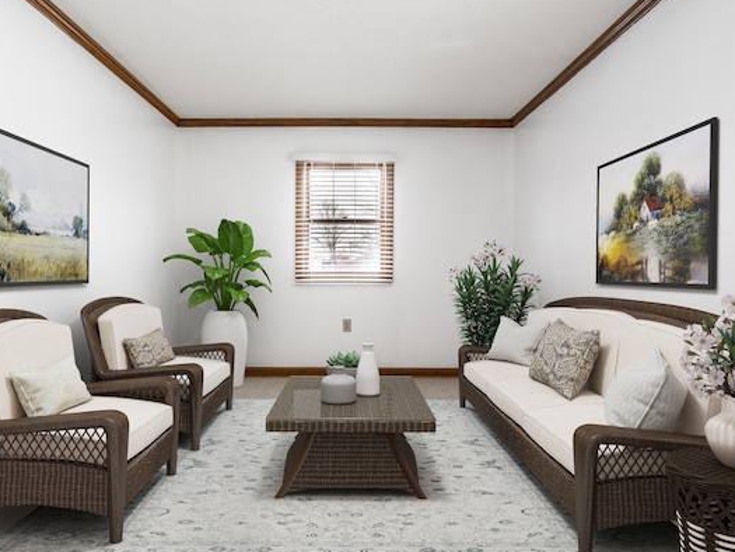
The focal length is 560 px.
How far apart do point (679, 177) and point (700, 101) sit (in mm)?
403

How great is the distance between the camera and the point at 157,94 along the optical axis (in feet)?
17.1

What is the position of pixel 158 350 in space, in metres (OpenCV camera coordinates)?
(-1.52, 0.54, 4.01)

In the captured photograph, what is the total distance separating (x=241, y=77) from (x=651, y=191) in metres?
3.31

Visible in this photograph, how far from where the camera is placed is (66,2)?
3398mm

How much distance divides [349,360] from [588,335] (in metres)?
1.53

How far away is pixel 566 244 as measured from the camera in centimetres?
478

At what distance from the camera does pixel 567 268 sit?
4.76m

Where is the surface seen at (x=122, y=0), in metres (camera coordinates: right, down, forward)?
(-1.50, -1.68, 3.38)

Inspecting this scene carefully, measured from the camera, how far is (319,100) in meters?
5.39

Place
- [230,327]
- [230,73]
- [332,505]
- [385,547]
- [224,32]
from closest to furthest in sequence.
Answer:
[385,547]
[332,505]
[224,32]
[230,73]
[230,327]

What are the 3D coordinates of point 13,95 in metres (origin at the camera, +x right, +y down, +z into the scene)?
(-2.00, -1.01, 3.09)

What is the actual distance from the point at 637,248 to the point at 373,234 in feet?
10.2

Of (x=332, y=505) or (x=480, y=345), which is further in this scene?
(x=480, y=345)

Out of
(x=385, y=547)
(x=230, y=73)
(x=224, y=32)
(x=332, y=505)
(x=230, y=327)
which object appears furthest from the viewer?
(x=230, y=327)

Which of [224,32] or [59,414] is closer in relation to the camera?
[59,414]

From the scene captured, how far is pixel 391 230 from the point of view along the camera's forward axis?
621cm

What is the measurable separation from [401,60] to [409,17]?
752mm

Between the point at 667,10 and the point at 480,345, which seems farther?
the point at 480,345

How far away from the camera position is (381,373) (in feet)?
20.4

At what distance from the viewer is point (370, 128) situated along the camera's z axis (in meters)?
6.16

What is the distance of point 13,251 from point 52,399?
103cm

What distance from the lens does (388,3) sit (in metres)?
3.43
